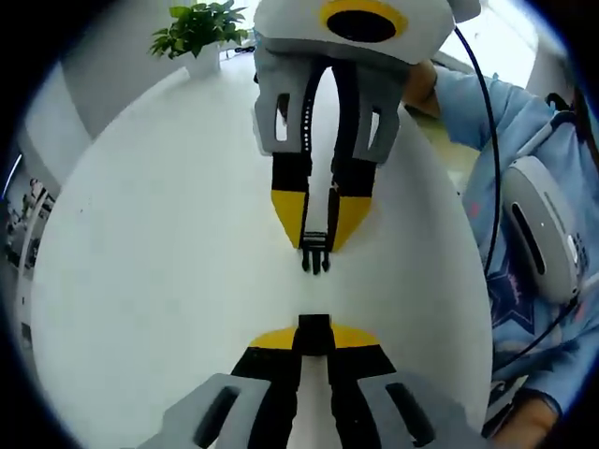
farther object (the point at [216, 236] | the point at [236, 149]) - the point at [236, 149]
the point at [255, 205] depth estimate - 169 mm
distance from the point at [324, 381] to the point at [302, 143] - 145 mm
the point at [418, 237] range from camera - 153 mm
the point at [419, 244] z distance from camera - 150 mm
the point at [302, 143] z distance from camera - 98 mm
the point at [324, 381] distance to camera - 104 mm
